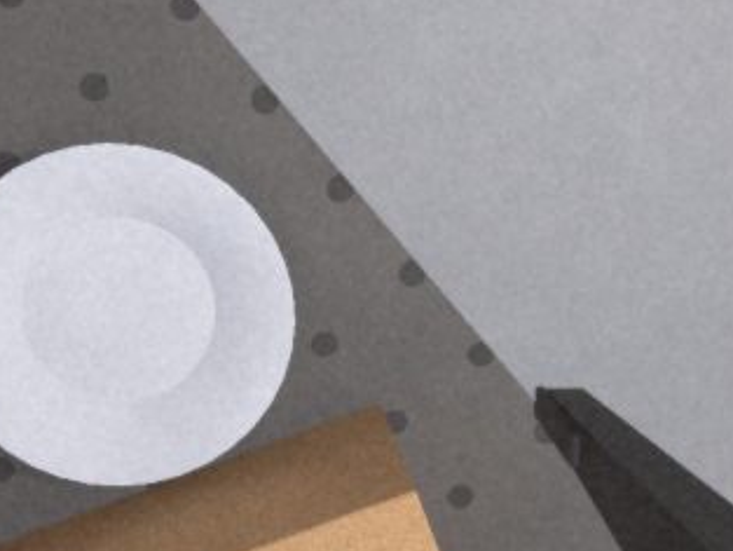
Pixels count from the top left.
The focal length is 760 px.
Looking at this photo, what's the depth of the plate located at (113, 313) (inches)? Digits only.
11.6
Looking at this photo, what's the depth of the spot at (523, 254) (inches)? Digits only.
42.6
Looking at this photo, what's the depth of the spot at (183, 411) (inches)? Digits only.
12.2
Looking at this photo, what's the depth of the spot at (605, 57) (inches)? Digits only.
40.0
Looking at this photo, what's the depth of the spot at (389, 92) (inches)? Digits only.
38.5
